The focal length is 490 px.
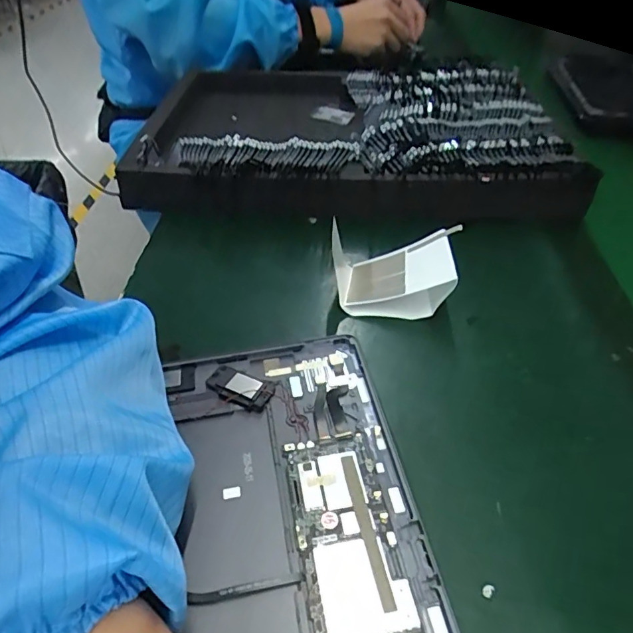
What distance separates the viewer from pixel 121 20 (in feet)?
2.085

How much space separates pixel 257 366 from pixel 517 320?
7.66 inches

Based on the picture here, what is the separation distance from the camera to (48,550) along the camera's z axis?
13.7cm

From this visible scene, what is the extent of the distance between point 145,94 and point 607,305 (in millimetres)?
748

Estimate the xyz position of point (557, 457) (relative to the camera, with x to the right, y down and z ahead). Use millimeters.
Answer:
(135, 79, 274)

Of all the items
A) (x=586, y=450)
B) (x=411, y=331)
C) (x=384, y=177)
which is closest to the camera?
(x=586, y=450)

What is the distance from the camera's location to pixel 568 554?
24.1cm

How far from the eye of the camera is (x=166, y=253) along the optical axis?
42.7 centimetres

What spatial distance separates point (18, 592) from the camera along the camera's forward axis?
12.7cm

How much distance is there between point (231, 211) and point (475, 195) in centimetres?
22.1

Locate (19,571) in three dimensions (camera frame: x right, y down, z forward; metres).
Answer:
(-0.080, 0.069, 0.131)

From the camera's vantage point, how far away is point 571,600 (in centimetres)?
22.6

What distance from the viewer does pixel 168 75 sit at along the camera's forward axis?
0.657m

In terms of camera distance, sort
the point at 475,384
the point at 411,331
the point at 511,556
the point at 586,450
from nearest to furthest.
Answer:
the point at 511,556, the point at 586,450, the point at 475,384, the point at 411,331

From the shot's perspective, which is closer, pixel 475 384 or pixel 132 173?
pixel 475 384

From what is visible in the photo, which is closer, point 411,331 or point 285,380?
point 285,380

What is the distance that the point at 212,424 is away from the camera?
11.01 inches

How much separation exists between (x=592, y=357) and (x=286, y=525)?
0.753 feet

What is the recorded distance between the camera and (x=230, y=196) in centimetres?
43.7

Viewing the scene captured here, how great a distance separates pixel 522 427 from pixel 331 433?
11.8 cm

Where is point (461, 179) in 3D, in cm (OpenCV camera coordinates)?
(12.9, -12.1, 43.2)

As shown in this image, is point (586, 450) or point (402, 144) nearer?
point (586, 450)

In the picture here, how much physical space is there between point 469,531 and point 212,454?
0.459 feet
